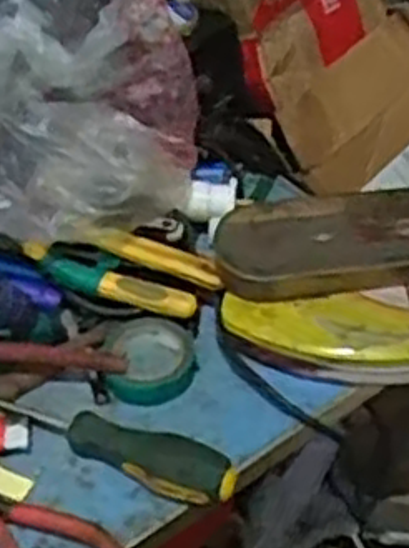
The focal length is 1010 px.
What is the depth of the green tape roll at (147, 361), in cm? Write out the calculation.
Endpoints: (104, 345), (194, 345)
Actual span ≈ 6.0 cm
Span in the image = 194 − 104 = 90 px
Depth = focal length × actual span / span in the image = 1010 × 6.0 / 90 = 67.3 cm
